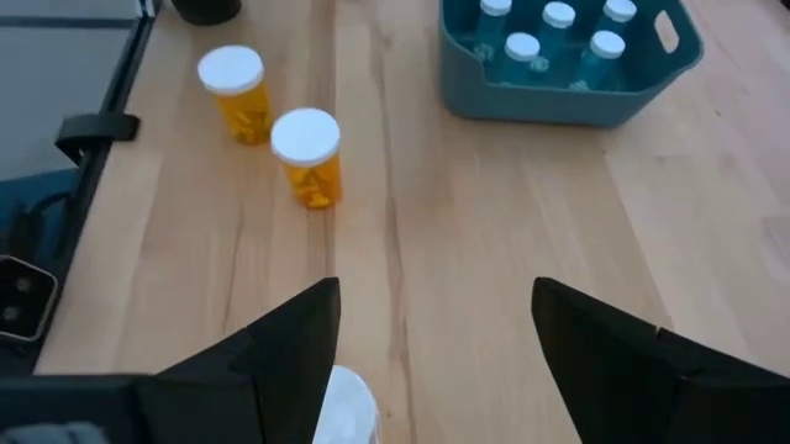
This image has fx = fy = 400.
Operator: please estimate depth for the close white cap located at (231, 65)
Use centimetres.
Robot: Around 28.6 cm
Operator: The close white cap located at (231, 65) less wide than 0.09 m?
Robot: Yes
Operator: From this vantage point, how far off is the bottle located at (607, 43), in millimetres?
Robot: Around 323 mm
